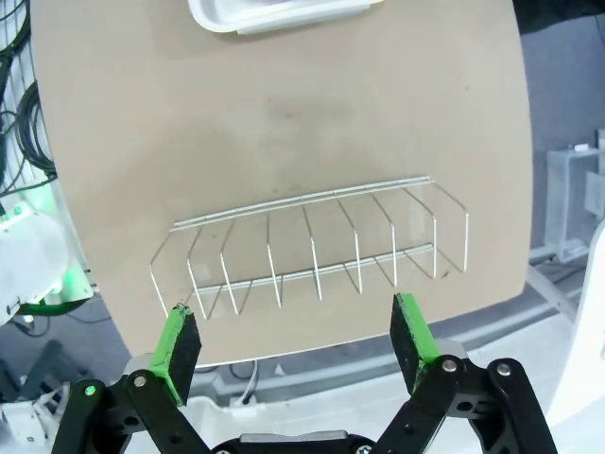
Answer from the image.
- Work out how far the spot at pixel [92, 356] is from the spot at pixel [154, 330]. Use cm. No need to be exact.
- ~150 centimeters
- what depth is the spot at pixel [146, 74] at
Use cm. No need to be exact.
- Depth: 32 centimeters.
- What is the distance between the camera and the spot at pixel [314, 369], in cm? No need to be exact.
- Looks like 160 centimeters.
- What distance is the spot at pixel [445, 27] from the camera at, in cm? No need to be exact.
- It's about 32 centimeters away.
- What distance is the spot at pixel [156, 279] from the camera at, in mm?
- 401 millimeters.
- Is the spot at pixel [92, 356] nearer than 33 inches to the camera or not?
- No.
